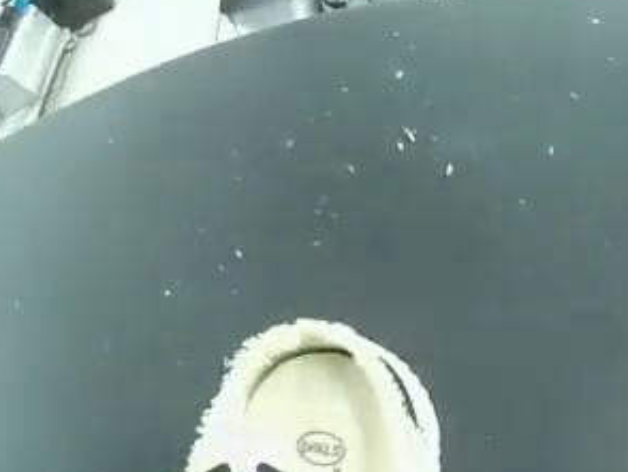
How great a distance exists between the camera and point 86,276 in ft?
0.75

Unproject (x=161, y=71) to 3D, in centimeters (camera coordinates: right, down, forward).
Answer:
(-9.6, -11.2, 27.3)

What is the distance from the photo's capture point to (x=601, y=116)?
0.580ft

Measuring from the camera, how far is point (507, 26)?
209 millimetres

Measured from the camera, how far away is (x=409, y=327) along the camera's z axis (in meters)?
0.17

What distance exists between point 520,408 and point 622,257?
7.5cm

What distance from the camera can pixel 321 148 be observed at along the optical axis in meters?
0.21

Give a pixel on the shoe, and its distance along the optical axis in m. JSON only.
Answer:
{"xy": [325, 426], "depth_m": 0.128}

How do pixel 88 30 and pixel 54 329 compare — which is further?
pixel 88 30

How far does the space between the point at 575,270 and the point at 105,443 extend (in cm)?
22.8

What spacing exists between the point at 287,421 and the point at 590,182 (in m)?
0.16

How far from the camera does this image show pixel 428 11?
0.23 metres

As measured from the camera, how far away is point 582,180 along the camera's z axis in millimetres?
170

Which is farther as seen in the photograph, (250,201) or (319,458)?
(250,201)

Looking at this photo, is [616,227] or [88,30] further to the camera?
[88,30]

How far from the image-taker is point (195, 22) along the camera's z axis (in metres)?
1.47

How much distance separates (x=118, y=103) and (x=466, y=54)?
8.53 inches

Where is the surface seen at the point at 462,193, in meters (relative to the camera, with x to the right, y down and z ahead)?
(0.063, -0.019, 0.184)
